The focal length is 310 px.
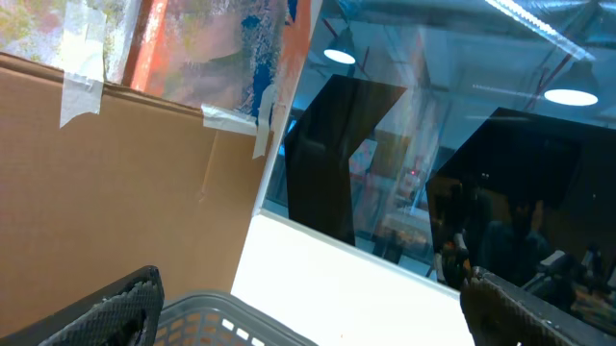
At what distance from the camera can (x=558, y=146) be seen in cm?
62.7

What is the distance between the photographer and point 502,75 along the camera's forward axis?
658 millimetres

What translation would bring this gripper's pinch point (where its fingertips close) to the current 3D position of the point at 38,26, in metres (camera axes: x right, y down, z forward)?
(-0.315, -0.206, 0.266)

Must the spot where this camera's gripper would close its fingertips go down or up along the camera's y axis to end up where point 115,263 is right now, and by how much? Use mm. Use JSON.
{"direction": "down", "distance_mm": 123}

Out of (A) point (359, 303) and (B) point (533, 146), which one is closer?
(B) point (533, 146)

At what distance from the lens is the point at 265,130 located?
0.785m

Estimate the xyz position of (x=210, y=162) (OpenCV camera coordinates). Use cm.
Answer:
(-21.0, -2.3, 65.6)

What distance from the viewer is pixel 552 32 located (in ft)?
2.039

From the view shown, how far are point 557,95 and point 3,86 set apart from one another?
892mm

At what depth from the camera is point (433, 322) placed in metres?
0.707

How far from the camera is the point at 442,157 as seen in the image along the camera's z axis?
2.329 feet

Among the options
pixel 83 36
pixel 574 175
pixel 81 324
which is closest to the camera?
pixel 81 324

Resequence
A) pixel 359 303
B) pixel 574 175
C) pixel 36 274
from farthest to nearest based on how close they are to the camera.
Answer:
pixel 359 303 > pixel 574 175 > pixel 36 274

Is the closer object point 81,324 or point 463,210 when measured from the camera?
point 81,324

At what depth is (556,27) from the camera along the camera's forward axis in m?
0.619

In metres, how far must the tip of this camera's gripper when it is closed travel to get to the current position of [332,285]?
0.746

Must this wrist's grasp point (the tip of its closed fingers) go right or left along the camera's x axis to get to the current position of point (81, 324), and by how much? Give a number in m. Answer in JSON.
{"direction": "left", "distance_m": 0.047}

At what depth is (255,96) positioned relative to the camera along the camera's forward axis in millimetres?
711

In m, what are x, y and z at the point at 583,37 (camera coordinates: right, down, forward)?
(0.535, -0.268, 0.606)

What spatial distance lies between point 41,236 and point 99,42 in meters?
0.278

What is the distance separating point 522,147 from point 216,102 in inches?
25.13

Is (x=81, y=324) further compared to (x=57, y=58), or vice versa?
(x=57, y=58)

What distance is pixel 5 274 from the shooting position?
405 mm

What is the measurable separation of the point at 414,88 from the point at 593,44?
0.336m

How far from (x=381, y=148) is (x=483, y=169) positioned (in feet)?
0.746

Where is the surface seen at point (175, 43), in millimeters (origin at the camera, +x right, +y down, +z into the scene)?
(-220, -213, 507)

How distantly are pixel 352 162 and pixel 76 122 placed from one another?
0.566m
